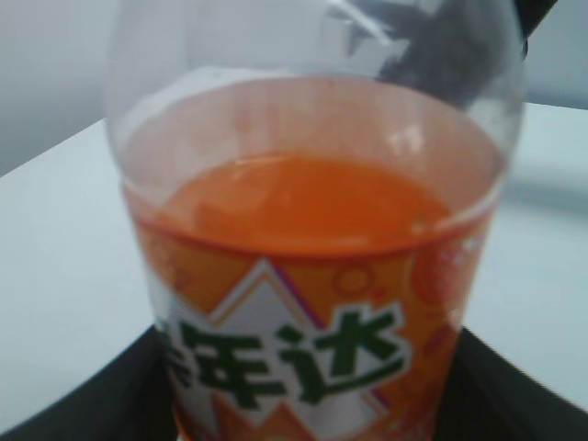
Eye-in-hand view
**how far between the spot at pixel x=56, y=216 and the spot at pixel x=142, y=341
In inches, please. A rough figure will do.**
10 inches.

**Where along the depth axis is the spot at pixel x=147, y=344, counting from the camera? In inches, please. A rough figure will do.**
4 inches.

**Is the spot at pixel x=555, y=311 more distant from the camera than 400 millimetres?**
No.

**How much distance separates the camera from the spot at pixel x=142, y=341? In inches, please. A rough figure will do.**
4 inches.

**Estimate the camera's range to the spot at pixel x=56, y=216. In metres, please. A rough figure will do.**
0.31 metres.

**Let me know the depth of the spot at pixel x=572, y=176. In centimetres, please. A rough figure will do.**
37 centimetres.

